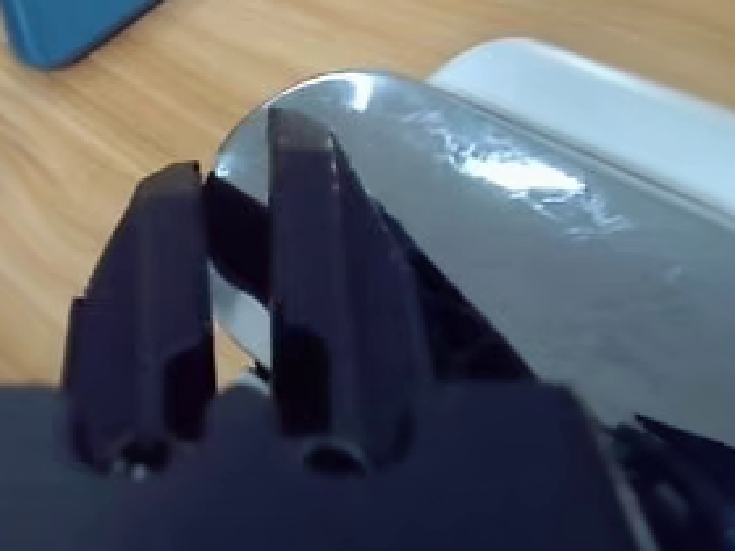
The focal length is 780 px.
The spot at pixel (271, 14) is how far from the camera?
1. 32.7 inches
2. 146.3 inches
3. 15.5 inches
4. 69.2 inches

3

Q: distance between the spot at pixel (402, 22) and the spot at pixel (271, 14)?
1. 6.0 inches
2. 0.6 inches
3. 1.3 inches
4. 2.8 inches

4

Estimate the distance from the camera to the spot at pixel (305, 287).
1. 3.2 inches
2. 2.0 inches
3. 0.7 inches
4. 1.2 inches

1

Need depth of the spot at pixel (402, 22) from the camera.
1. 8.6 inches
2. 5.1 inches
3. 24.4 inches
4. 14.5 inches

4

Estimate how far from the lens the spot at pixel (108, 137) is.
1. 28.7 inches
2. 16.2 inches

2

